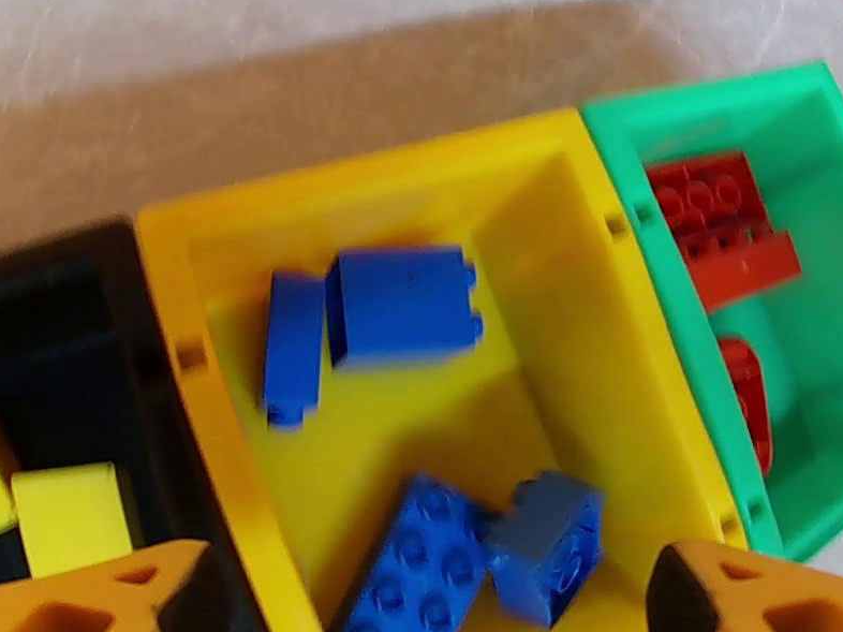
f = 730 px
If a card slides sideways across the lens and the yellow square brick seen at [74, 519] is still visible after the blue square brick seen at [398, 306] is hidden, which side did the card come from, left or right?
Right.
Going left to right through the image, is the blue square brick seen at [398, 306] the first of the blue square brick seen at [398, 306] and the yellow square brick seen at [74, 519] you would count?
No.
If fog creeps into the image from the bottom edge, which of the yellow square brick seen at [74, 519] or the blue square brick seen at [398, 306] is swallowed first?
The yellow square brick.
